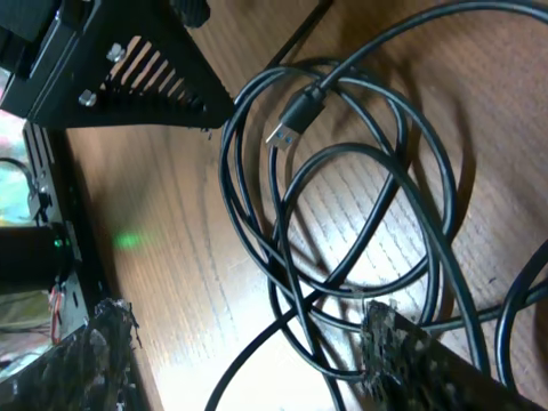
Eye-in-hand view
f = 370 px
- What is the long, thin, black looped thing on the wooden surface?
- A USB cable
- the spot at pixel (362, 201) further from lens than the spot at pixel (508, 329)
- yep
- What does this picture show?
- A loosely coiled black cable with a metal-tipped plug lies on a wooden surface, with black equipment to the left and two dark, rough gripper fingers at the bottom edge.
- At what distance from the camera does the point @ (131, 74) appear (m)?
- 0.137 metres
